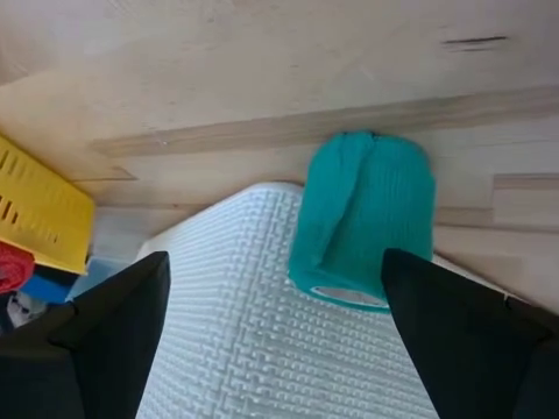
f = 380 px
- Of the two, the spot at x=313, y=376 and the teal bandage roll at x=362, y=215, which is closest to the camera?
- The teal bandage roll at x=362, y=215.
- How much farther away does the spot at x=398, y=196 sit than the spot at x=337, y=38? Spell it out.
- One inch.
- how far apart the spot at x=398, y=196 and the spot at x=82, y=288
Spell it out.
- Twenty-four inches.
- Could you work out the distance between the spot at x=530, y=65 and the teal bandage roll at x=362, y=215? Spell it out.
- Two inches.
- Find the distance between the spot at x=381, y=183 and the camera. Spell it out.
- Five inches.
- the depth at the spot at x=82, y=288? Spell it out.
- Twenty-three inches.
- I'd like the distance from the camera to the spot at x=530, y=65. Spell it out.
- Four inches.
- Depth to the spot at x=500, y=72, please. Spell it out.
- Four inches.
